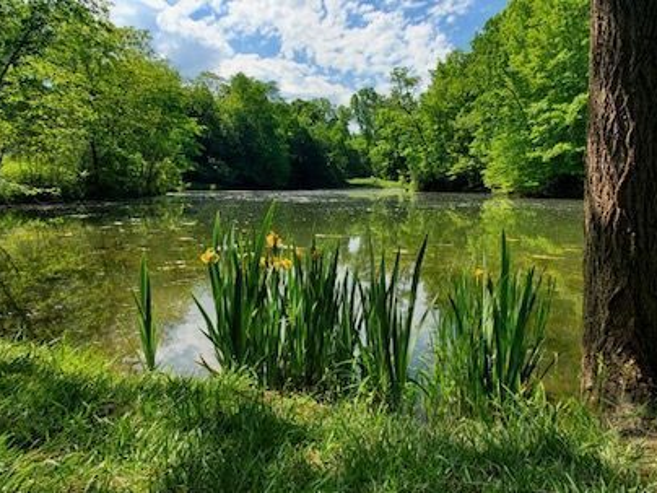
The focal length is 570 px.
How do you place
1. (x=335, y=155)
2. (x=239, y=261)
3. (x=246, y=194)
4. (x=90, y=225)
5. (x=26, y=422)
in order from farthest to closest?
(x=335, y=155)
(x=246, y=194)
(x=90, y=225)
(x=239, y=261)
(x=26, y=422)

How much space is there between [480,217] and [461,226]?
2388 mm

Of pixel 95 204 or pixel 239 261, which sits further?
pixel 95 204

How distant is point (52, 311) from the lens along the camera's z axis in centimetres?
478

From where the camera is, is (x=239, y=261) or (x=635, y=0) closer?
(x=635, y=0)

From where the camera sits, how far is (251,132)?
43155 millimetres

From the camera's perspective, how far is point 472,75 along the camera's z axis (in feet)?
99.3

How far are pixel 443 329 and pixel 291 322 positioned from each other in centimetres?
69

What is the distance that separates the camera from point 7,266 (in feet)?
22.8

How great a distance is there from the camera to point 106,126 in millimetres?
22188

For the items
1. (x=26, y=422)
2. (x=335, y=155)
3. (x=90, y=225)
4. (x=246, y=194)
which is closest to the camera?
(x=26, y=422)

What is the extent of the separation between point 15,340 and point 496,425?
2.58 m

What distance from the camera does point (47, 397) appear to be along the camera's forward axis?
2.02 metres

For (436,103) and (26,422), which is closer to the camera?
(26,422)

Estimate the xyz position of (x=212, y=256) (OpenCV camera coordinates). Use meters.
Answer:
(-0.55, 0.05, 2.77)

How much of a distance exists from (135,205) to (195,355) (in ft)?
53.4

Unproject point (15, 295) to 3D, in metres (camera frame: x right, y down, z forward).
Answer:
(-2.76, 0.43, 5.34)

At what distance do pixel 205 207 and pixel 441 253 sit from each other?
12.0 meters

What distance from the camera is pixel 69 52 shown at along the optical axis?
13.6 meters

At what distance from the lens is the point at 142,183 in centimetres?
2438

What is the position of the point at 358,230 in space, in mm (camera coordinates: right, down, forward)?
(573, -301, 10630)

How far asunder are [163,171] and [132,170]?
9.45 feet

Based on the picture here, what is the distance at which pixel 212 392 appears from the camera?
224 centimetres
